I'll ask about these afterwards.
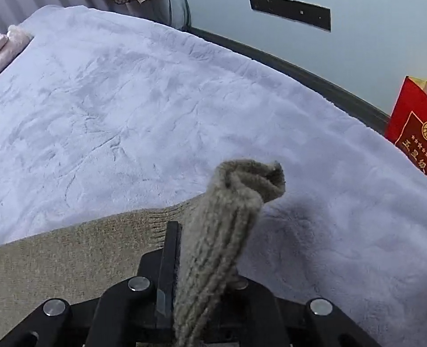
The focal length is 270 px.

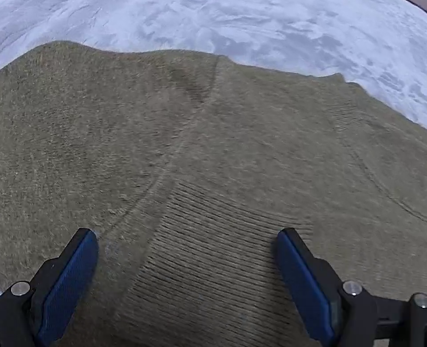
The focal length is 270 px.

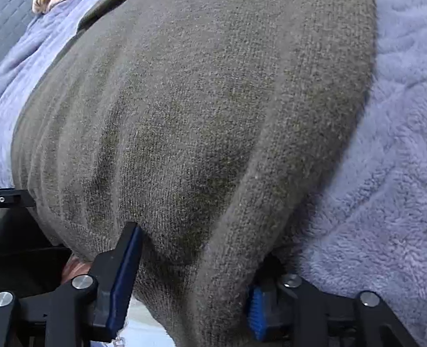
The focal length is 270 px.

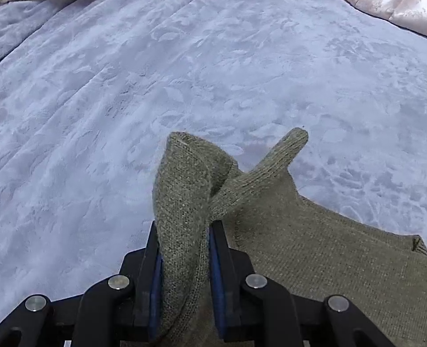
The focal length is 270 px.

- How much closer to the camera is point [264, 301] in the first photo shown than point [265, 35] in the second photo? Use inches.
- 5.0 inches.
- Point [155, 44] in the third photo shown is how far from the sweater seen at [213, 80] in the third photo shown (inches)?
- 2.4 inches.
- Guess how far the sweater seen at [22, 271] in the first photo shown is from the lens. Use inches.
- 5.7 inches.
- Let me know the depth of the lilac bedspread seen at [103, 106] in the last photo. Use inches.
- 11.9 inches.
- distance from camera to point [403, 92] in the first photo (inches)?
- 22.1 inches.
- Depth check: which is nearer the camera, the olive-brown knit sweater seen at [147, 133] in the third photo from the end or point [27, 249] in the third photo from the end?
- Point [27, 249] in the third photo from the end.
